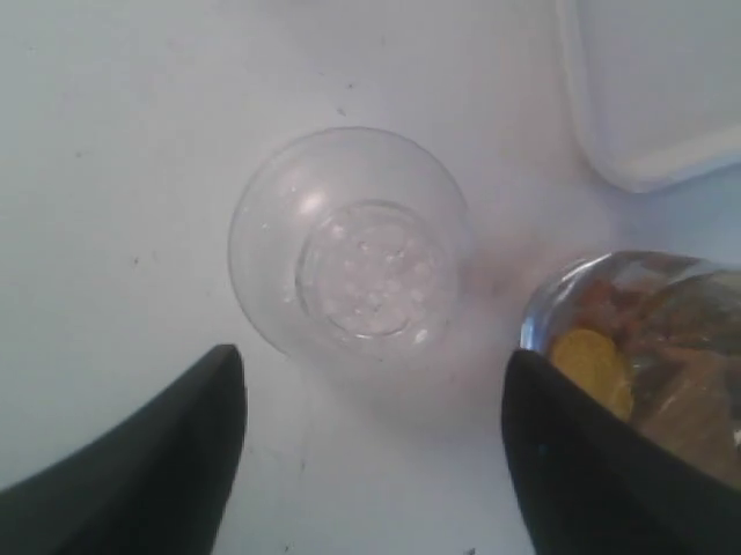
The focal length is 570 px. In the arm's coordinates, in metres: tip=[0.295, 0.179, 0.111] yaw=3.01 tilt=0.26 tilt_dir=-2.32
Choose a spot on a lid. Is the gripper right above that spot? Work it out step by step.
Lid: pixel (353, 249)
Where the gripper would land: (328, 301)
Offset right in the picture ≈ 0.009 m
Offset up in the picture ≈ 0.020 m
Picture right, in the arm's axes = (cos(yaw), sin(yaw)) = (cos(3.01), sin(3.01)) = (-0.991, 0.131)
Picture up, in the arm's axes = (-sin(yaw), cos(yaw)) = (-0.131, -0.991)
Move = offset right × picture right + offset up × picture up = 0.009 × (-0.991, 0.131) + 0.020 × (-0.131, -0.991) = (-0.012, -0.019) m
Goal = tip + move = (0.295, 0.179) + (-0.012, -0.019) = (0.283, 0.160) m
Length of the move = √((-0.012)² + (-0.019)²) = 0.022 m
Lined up (within 0.02 m)? 0.022 ≥ 0.02, so no
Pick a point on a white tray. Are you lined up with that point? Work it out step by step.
White tray: pixel (667, 93)
Where the gripper would land: (328, 301)
Offset right in the picture ≈ 0.132 m
Offset up in the picture ≈ 0.083 m
Picture right, in the arm's axes = (cos(yaw), sin(yaw)) = (cos(3.01), sin(3.01)) = (-0.991, 0.131)
Picture up, in the arm's axes = (-sin(yaw), cos(yaw)) = (-0.131, -0.991)
Move = offset right × picture right + offset up × picture up = 0.132 × (-0.991, 0.131) + 0.083 × (-0.131, -0.991) = (-0.142, -0.065) m
Goal = tip + move = (0.295, 0.179) + (-0.142, -0.065) = (0.153, 0.114) m
Length of the move = √((-0.142)² + (-0.065)²) = 0.156 m
Lined up (within 0.02 m)? 0.156 ≥ 0.02, so no
